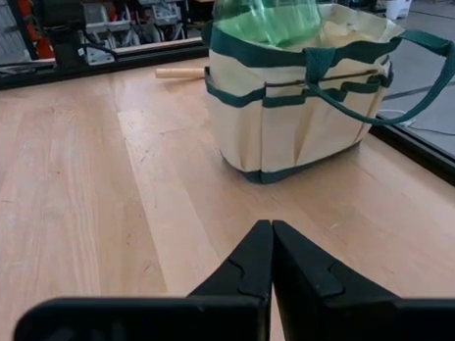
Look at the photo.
Find the depth of the bag at 296,96. Answer: 26.9 cm.
Is the target, the bag at 296,96, left or right of where the fingers are? Answer: Right.
In its own camera frame, must the tool tip rise or drop to point straight at the bag at 296,96? Answer: Up.
